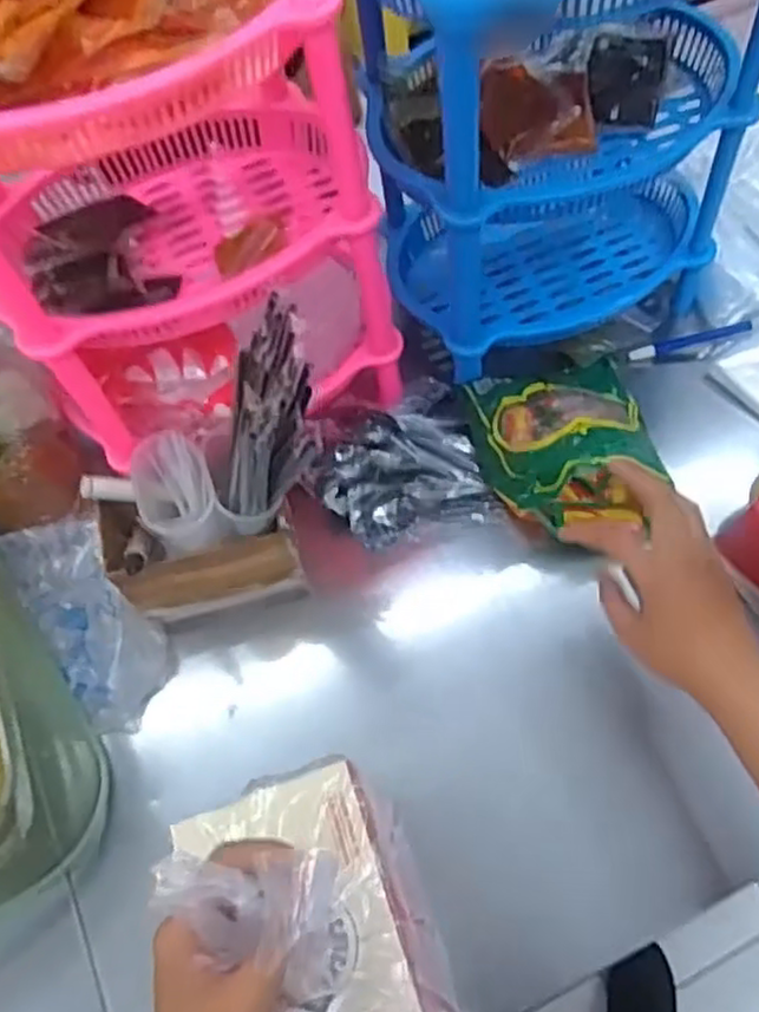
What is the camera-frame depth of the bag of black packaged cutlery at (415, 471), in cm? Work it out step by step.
Opposite edges: (310, 492), (473, 448)
True size across the view ≈ 14.1 cm
Size in pixels = √((473 − 310)² + (492 − 448)²) = 169 px
Focal length ≈ 810 px
Depth = focal length × true size / size in pixels = 810 × 14.1 / 169 = 67.6 cm
